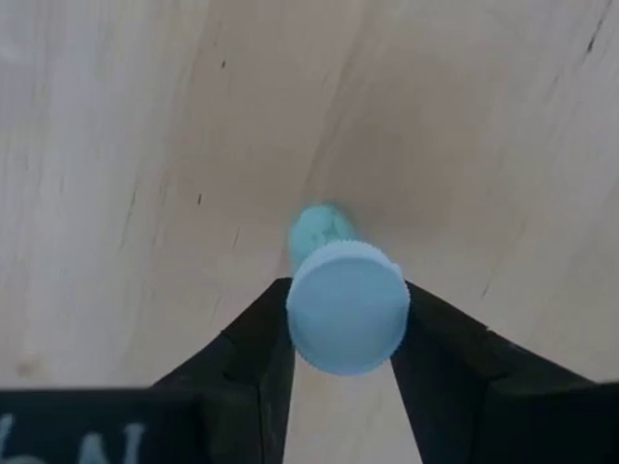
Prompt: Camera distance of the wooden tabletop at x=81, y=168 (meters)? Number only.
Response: 0.148

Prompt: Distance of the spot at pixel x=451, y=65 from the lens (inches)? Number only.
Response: 5.0

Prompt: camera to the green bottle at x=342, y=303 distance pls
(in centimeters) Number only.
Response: 8.8

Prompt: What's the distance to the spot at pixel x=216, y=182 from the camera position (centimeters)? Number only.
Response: 14.4

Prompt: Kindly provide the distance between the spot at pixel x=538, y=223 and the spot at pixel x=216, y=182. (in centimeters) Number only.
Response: 10.8

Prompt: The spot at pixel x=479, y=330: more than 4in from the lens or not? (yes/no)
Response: no

